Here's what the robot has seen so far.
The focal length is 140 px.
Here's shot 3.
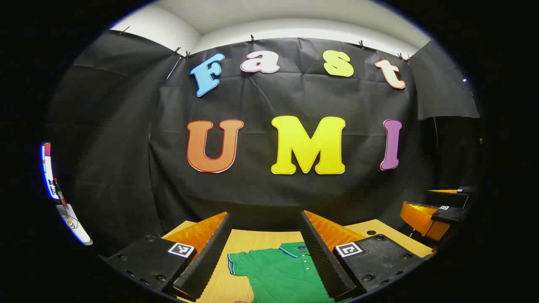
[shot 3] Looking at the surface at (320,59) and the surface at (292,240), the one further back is the surface at (320,59).
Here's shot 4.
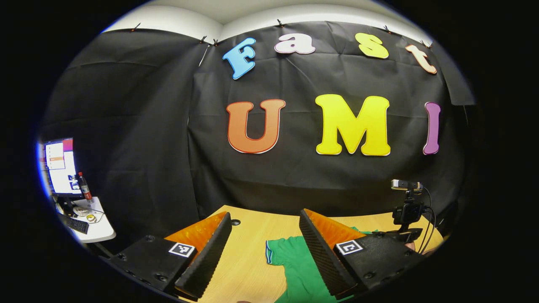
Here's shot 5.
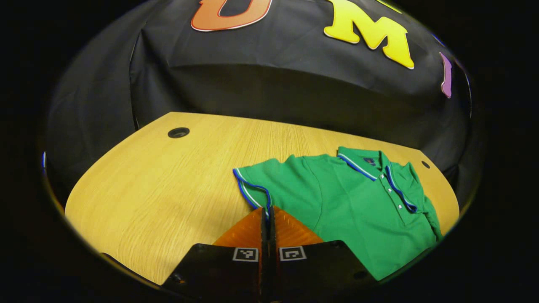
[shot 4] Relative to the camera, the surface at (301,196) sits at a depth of 54.8 centimetres.
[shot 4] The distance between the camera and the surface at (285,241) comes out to 37.1 centimetres.
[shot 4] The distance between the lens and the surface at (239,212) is 54.6 centimetres.
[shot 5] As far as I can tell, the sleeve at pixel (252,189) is 15.5 centimetres from the camera.
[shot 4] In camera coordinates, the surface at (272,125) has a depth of 55.6 centimetres.
